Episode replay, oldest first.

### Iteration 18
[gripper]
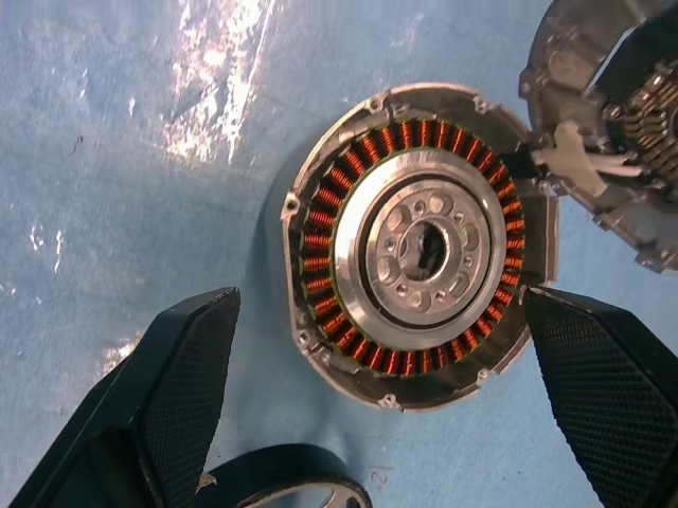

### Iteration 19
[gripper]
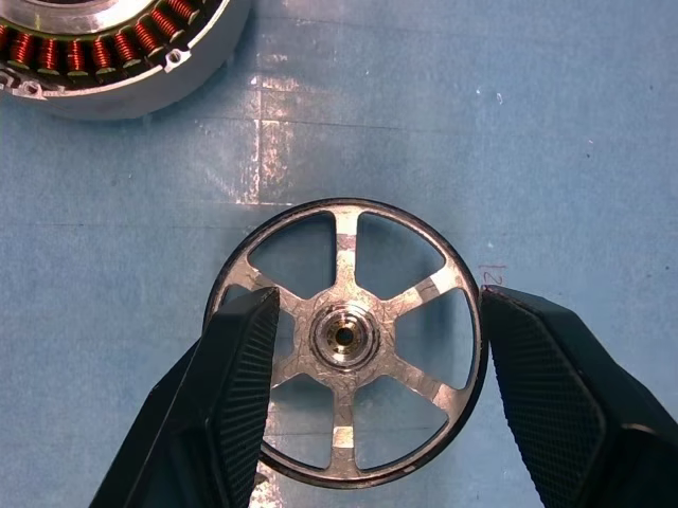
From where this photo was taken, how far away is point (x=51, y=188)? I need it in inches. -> 5
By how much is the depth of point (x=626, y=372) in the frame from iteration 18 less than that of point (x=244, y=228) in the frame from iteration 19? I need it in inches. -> 3
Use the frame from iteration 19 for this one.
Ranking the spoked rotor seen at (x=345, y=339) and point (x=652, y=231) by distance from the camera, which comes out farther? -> point (x=652, y=231)
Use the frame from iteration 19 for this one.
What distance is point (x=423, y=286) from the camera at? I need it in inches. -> 4
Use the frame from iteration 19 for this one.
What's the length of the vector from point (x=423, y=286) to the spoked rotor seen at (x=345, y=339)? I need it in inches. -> 1
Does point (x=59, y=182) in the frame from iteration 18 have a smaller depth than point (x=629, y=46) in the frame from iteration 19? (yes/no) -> Yes.
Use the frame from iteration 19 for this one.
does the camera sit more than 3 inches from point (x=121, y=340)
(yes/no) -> Yes.
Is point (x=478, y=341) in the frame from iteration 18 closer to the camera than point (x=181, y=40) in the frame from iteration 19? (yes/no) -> No.
